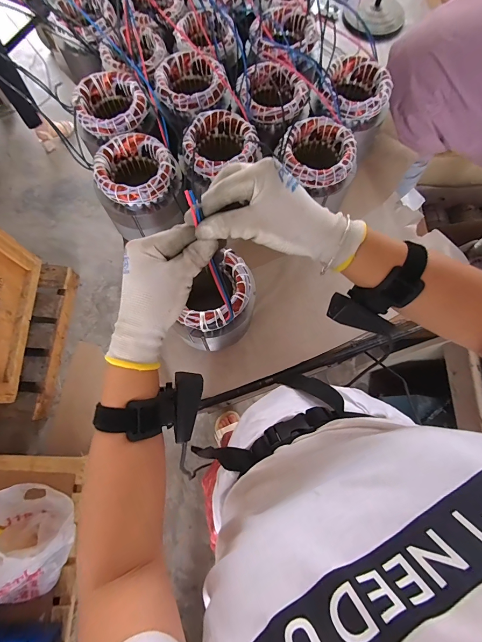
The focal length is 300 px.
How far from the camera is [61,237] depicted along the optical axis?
1.611 meters

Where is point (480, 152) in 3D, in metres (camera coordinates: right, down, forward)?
(0.634, -0.446, 0.807)

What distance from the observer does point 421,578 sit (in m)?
0.165

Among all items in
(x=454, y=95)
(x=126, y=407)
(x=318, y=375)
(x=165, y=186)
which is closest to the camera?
(x=126, y=407)

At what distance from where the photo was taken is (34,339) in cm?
133.6

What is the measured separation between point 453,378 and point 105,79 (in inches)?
41.38

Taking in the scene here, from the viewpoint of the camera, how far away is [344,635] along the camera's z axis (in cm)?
15.7

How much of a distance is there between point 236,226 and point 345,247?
3.94 inches

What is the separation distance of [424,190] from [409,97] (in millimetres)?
723

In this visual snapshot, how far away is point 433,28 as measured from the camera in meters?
0.684

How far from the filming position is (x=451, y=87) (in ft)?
2.383

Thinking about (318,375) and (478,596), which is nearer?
(478,596)

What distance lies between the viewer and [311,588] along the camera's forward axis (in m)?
0.177

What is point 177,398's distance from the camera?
0.327 meters

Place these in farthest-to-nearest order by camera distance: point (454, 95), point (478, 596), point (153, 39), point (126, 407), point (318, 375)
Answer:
1. point (318, 375)
2. point (454, 95)
3. point (153, 39)
4. point (126, 407)
5. point (478, 596)

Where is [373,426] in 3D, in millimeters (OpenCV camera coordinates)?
(148, 118, 342)

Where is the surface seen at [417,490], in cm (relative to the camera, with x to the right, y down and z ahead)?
(11.9, 11.4, 20.5)

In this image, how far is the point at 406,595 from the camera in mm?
160

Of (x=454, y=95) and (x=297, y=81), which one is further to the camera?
(x=454, y=95)

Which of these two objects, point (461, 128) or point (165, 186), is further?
point (461, 128)

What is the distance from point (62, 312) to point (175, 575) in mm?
1216

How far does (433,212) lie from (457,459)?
1519 millimetres

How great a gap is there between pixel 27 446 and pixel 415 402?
1.630 meters
